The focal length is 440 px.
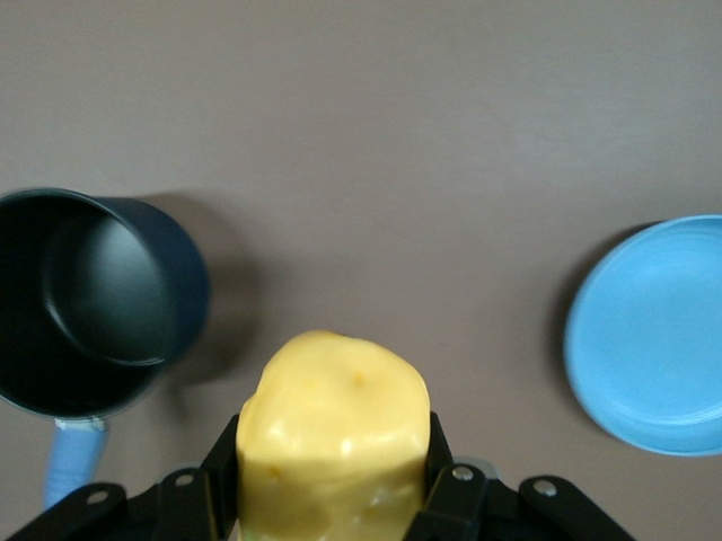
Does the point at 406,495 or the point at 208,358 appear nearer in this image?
the point at 406,495

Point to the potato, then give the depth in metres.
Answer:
[334,433], 0.118 metres

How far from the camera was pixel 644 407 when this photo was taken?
36.8 cm

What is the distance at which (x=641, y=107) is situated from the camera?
0.339 metres

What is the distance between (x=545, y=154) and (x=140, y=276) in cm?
36.0

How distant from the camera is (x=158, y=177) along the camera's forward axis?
0.370 meters

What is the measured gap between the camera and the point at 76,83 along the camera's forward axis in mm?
361

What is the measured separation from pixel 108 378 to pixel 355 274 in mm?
234

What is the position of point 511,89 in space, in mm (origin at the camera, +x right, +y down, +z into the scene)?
(117, -144, 342)

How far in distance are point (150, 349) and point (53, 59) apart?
0.846ft

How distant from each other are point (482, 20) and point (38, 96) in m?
0.370

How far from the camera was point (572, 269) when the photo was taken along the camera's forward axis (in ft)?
1.185

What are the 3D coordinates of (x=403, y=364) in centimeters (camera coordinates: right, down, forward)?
(1.3, 3.0, 14.3)

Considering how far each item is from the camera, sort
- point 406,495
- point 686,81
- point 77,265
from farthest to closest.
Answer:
point 77,265
point 686,81
point 406,495

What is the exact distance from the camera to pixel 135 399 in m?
0.323

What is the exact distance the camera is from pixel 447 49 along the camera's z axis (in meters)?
0.340

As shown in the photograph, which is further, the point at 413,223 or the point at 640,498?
the point at 640,498

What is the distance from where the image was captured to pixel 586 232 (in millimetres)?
356
